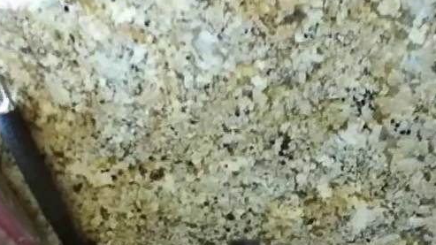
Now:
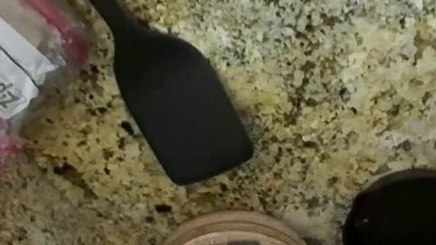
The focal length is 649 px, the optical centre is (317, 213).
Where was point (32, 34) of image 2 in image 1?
out of view
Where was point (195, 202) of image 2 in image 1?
out of view
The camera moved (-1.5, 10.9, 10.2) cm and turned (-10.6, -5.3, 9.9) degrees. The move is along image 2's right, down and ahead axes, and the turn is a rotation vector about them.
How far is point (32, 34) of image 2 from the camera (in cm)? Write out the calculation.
Same point in image 1: out of view, so can't triangulate
Estimated depth: about 52.5 cm
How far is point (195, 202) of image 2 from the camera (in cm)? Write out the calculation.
Same point in image 1: out of view, so can't triangulate
Estimated depth: about 70.7 cm
